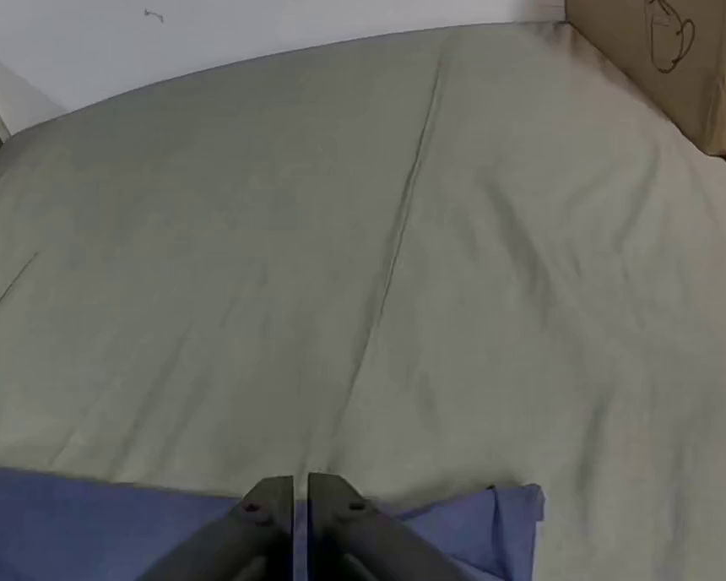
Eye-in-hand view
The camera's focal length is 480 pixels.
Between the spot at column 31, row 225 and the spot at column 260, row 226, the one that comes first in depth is the spot at column 260, row 226.
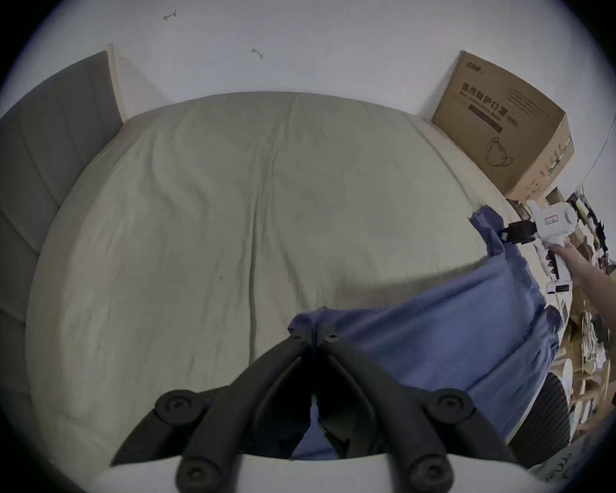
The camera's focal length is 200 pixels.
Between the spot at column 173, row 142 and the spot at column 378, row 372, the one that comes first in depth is the spot at column 378, row 372.
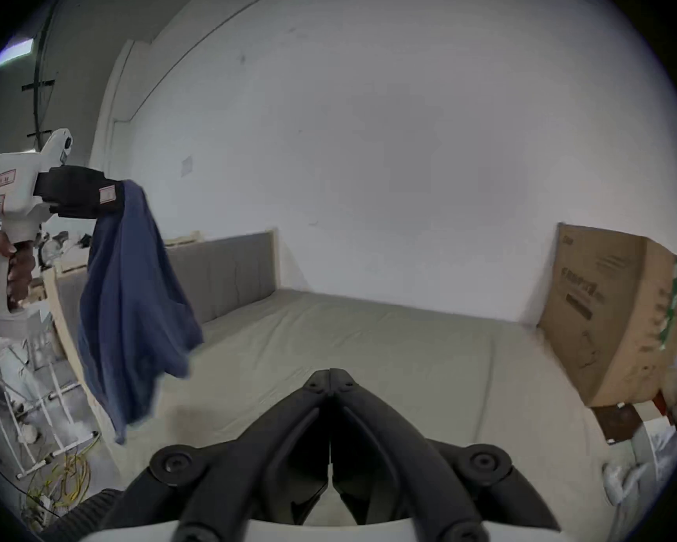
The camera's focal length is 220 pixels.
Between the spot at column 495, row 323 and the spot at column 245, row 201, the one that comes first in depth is the spot at column 495, row 323.
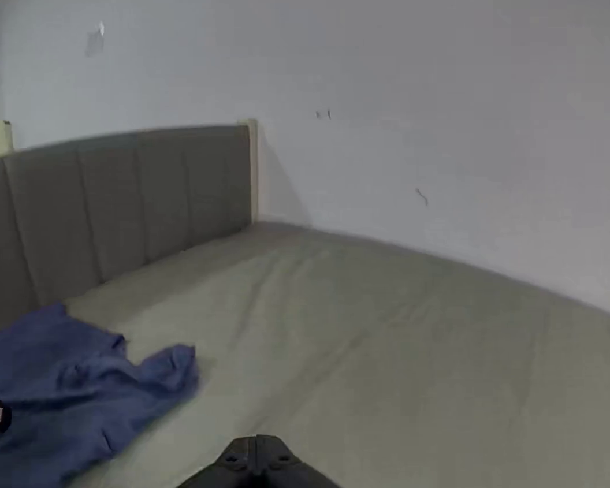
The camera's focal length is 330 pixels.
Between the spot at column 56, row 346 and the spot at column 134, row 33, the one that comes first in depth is the spot at column 56, row 346.
